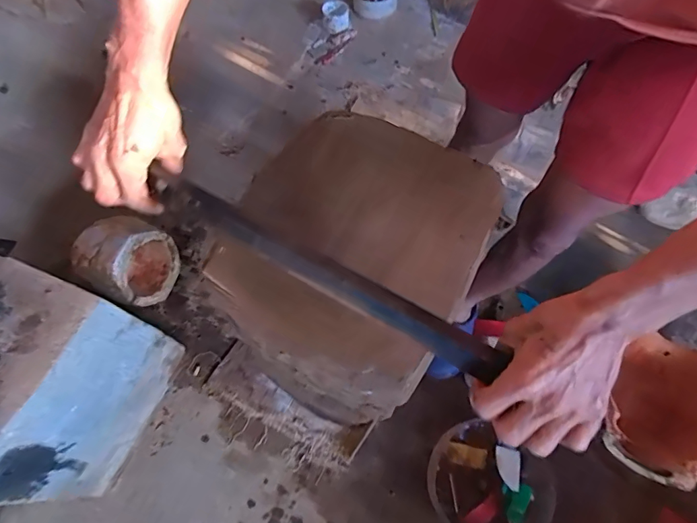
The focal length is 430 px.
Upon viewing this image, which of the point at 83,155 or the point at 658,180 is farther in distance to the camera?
the point at 658,180

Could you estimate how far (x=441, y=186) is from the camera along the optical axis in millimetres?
623

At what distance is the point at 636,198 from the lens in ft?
1.786

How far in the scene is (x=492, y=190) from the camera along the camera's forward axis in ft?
2.042

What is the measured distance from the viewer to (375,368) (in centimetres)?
52.6

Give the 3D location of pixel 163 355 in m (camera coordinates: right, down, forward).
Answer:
(-0.433, 0.219, 1.006)

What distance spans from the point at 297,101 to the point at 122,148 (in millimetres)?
1130

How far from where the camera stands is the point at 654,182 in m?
0.524

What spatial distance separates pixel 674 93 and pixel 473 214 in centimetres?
25.2

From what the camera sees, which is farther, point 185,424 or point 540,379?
point 185,424

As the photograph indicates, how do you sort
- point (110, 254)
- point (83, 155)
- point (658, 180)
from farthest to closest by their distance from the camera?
point (110, 254), point (658, 180), point (83, 155)

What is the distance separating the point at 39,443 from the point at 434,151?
81.1 centimetres

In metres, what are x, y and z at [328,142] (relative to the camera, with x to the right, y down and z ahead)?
(-0.029, -0.177, 0.642)

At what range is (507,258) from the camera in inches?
32.26

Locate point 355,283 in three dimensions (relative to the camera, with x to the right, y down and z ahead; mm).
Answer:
(7, 21, 419)

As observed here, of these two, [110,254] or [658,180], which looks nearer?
[658,180]

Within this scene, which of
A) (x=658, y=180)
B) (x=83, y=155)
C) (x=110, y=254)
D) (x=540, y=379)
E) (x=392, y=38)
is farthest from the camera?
(x=392, y=38)

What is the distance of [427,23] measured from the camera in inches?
62.92

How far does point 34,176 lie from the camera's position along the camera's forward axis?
5.137 feet

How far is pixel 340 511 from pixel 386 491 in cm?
10.9

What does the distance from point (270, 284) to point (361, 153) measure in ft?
0.783

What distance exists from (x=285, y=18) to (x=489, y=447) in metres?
1.600

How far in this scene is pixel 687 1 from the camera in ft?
1.246
